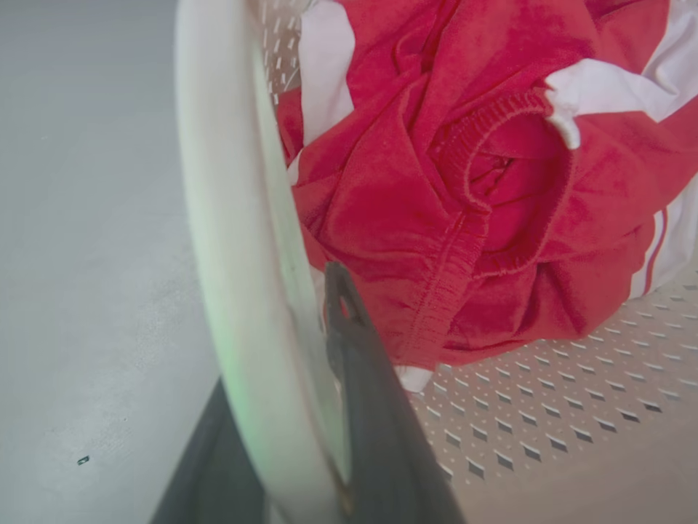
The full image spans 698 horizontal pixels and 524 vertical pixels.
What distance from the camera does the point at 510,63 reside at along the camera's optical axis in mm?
189

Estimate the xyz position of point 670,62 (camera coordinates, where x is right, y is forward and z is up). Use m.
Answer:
(0.178, 0.197, 0.110)

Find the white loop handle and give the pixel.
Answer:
(222, 183)

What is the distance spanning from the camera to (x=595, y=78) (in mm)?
184

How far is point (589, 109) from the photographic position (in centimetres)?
18.8

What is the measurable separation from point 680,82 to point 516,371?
185mm

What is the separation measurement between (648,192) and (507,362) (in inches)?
4.70

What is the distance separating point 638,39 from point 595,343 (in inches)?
6.92

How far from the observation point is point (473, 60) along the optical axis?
0.601ft

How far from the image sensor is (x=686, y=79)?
0.197 m

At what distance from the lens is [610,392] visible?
0.631ft

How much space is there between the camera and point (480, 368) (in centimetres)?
21.8

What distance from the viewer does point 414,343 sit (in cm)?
17.9

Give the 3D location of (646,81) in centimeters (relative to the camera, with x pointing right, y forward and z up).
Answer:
(15.7, 19.0, 9.6)

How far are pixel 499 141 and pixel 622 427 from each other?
15.0 centimetres
